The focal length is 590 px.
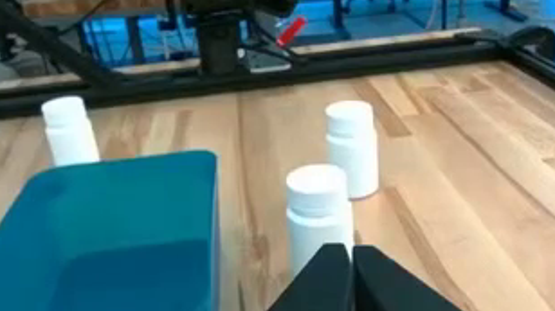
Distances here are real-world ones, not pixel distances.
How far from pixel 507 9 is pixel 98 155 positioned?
3.309 m

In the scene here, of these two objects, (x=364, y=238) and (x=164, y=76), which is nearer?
(x=364, y=238)

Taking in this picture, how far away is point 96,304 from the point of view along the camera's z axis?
369 mm

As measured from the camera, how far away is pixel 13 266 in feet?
1.111

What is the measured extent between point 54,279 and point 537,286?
308 millimetres

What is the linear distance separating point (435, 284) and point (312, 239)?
8.2cm

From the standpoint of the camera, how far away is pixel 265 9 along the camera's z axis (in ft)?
1.873

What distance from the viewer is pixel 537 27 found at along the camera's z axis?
0.746 meters

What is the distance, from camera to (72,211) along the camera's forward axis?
41.7cm

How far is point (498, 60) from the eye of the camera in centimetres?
75.5

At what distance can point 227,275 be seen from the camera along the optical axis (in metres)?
0.386

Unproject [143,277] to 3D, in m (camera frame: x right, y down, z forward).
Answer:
(-0.089, 0.081, 0.390)

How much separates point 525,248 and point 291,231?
158mm

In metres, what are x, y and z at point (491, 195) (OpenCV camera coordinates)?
(0.166, 0.031, 0.446)

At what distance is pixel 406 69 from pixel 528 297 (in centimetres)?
46.7

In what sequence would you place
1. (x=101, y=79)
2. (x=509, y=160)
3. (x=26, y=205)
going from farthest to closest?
(x=101, y=79), (x=509, y=160), (x=26, y=205)

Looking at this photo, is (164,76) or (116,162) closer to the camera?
(116,162)

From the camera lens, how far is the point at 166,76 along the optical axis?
2.517 feet

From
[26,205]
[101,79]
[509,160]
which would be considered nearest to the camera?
[26,205]

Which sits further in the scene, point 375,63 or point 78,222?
point 375,63

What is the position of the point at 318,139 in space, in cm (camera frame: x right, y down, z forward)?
(4.1, -1.6, 58.0)

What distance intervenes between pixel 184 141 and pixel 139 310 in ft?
0.900

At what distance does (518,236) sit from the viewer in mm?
391
